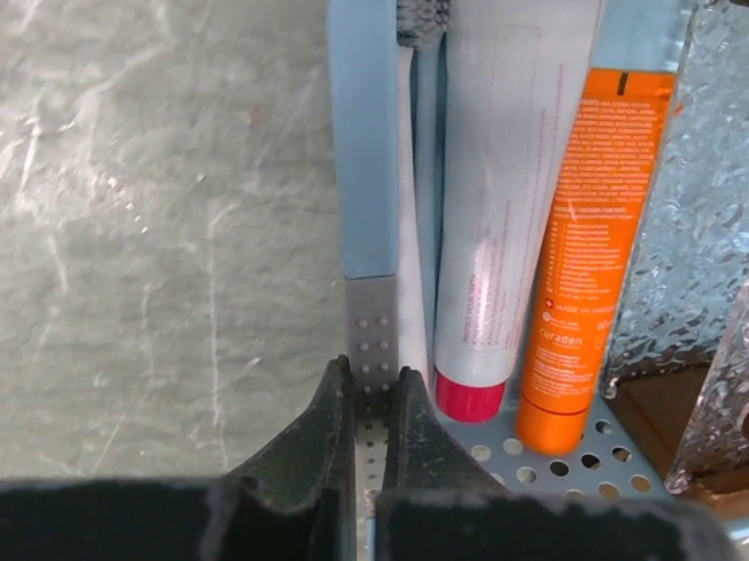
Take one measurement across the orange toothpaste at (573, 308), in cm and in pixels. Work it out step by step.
Physical span ≈ 13.9 cm
Opposite edges: (539, 451), (630, 73)
Span in pixels = √((630 - 539)² + (451 - 73)²) = 389 px
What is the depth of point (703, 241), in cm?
21.5
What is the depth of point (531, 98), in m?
0.154
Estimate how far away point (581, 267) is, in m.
0.193
